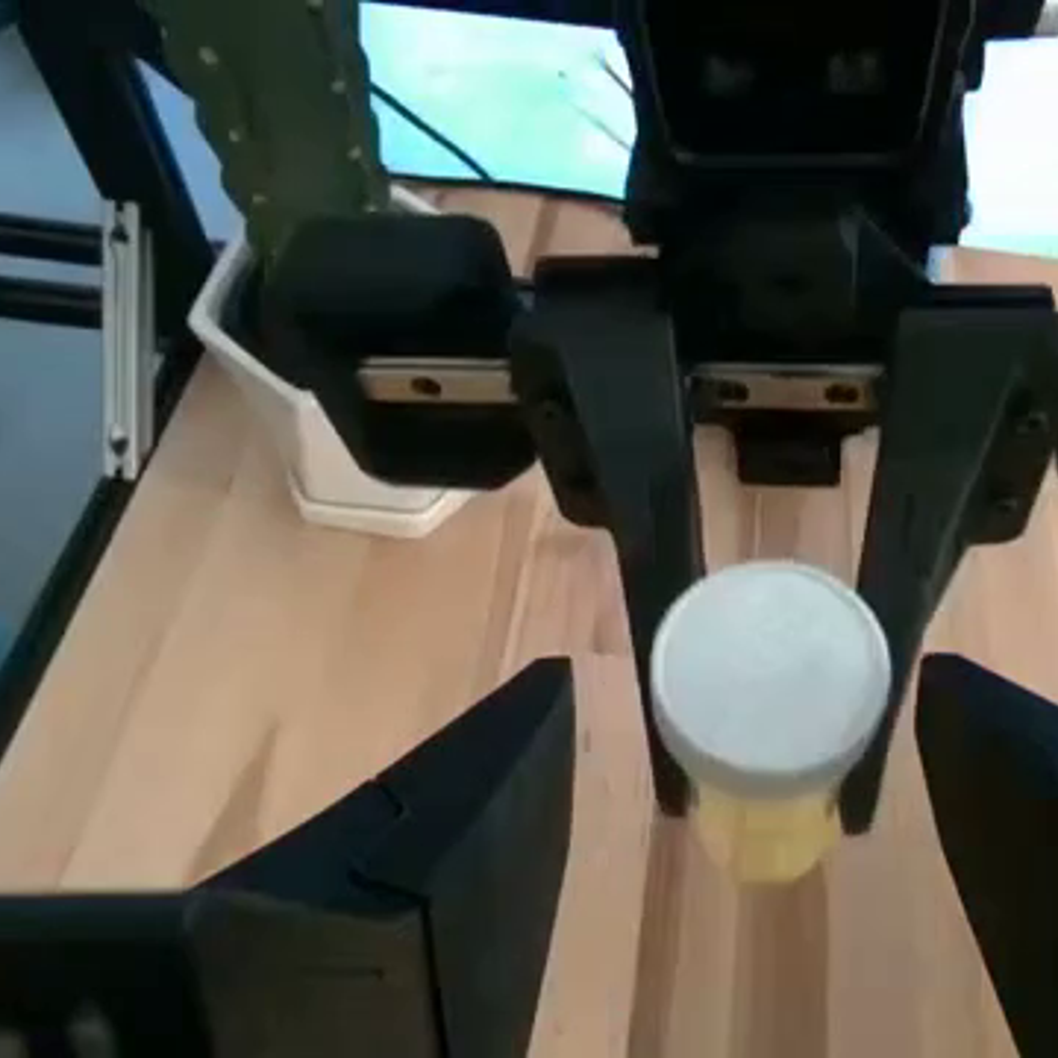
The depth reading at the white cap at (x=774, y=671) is 10.5 cm.
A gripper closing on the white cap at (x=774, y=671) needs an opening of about 2.6 cm.
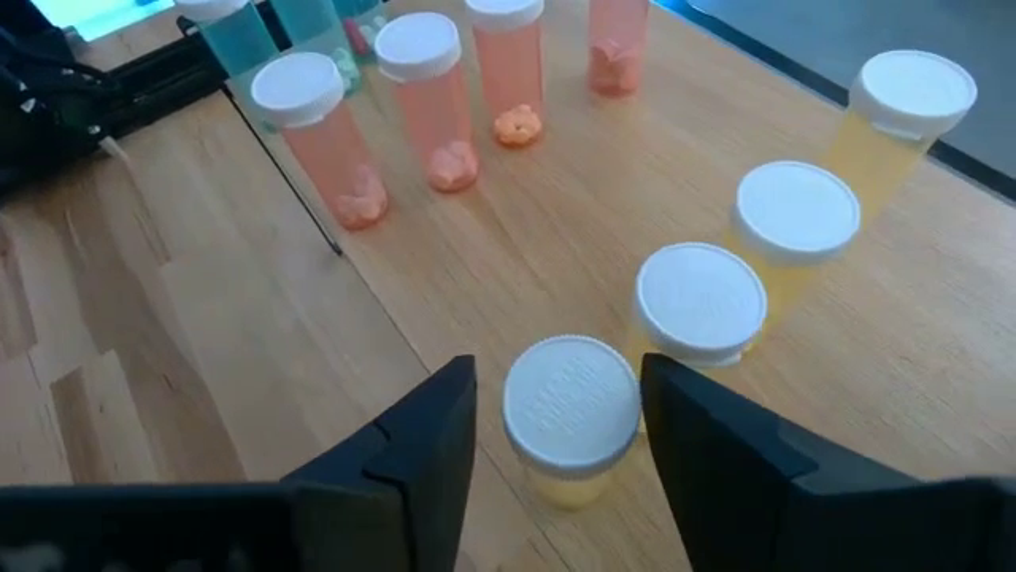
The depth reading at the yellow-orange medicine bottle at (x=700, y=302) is 10.4 cm.
